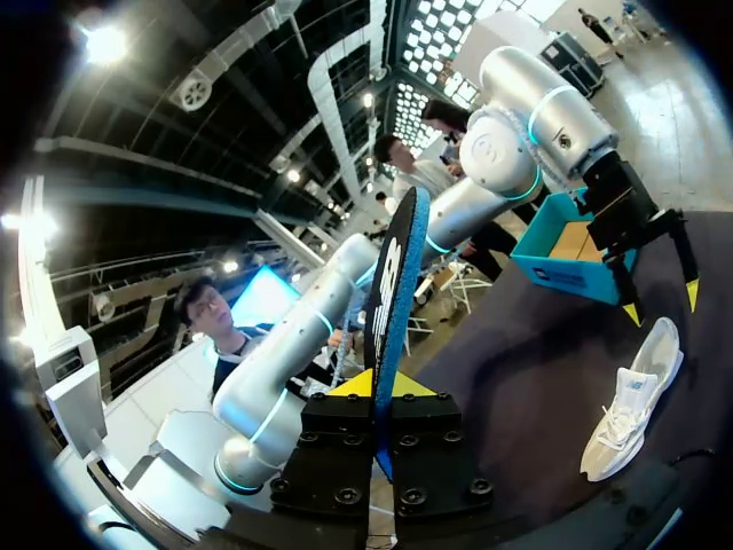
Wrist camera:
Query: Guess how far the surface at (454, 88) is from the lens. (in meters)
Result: 4.778 meters.
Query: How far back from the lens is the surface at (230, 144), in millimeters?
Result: 3347 millimeters.
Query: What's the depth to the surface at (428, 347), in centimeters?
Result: 267.3 centimeters.
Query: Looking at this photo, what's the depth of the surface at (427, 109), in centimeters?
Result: 121.9 centimeters.
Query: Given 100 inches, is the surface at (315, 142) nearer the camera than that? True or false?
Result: False.
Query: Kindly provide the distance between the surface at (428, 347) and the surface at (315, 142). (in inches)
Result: 214.6 inches.
